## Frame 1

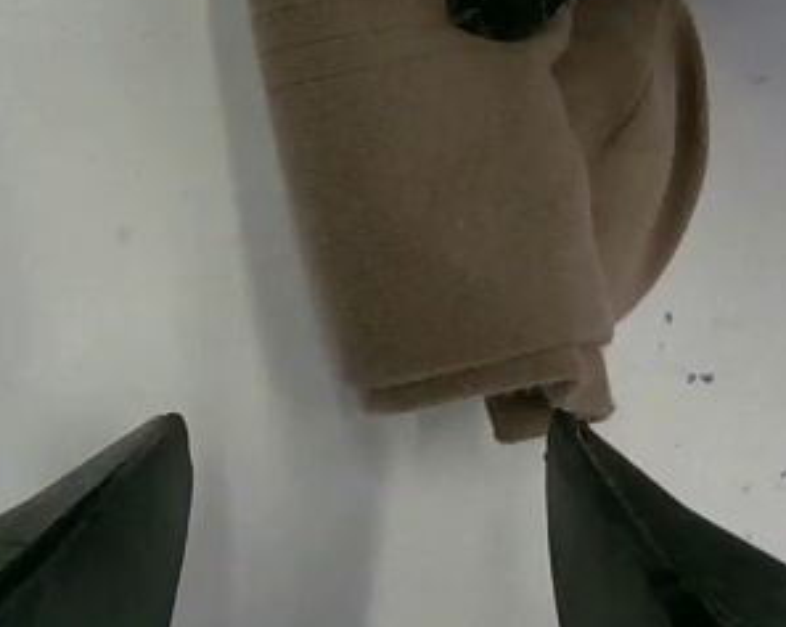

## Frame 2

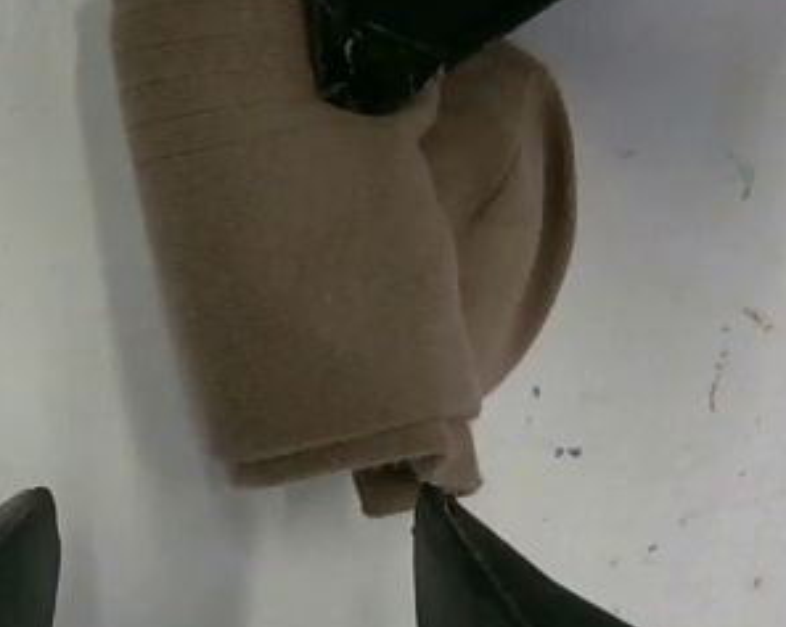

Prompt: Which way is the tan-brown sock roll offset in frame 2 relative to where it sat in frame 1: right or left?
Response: left

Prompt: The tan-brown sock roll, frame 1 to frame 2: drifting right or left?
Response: left

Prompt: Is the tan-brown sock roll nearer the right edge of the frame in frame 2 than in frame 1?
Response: no

